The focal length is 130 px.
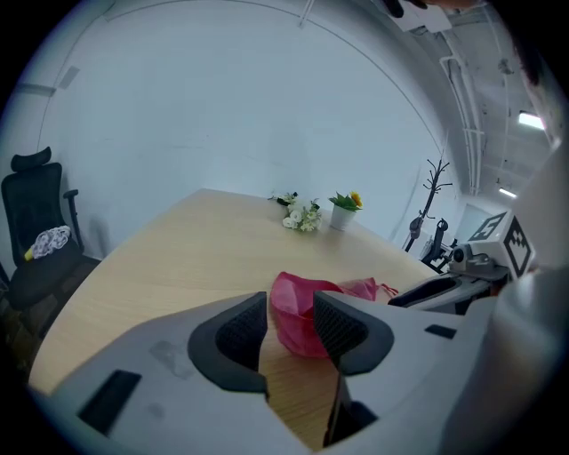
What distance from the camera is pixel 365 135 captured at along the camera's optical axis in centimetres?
80.0

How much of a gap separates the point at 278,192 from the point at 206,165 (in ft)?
1.45

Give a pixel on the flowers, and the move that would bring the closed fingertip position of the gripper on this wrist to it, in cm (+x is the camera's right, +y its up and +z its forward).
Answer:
(302, 215), offset (4.4, 9.1, 31.3)

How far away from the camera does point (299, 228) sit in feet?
1.43

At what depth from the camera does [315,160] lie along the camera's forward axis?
0.79m

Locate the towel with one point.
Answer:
(299, 311)

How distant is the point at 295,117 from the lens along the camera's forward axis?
642mm

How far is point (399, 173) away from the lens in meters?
1.06

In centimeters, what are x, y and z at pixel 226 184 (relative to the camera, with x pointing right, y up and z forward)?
(-33.8, 24.2, 69.7)

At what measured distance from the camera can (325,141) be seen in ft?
2.47

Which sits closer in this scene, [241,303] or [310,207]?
[241,303]

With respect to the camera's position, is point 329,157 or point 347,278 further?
point 329,157

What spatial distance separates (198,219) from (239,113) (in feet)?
2.04

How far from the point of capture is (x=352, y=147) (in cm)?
81.5

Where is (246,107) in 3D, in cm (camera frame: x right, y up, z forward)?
(-20.9, 63.3, 54.8)

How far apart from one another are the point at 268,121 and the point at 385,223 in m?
1.47

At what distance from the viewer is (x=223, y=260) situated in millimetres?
214

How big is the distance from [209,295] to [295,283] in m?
0.12

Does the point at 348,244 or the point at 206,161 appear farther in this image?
the point at 206,161
